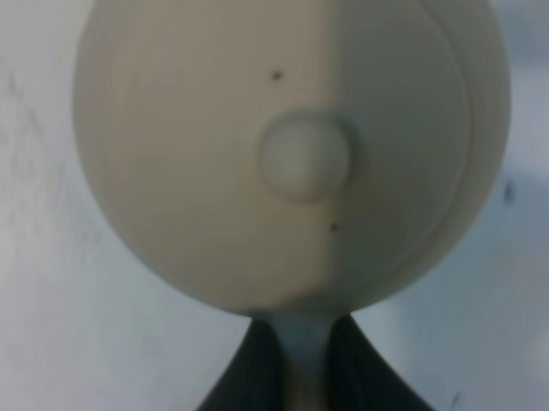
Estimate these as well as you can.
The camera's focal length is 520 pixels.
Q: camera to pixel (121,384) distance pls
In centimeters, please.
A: 24.1
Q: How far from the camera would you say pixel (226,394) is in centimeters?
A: 8.4
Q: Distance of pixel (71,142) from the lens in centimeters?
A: 22.3
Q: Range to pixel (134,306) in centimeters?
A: 23.8
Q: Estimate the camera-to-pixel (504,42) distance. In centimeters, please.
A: 25.0
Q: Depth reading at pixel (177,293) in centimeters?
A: 24.1
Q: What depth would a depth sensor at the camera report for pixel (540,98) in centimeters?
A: 25.6
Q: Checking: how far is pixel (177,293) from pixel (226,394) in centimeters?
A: 16.2
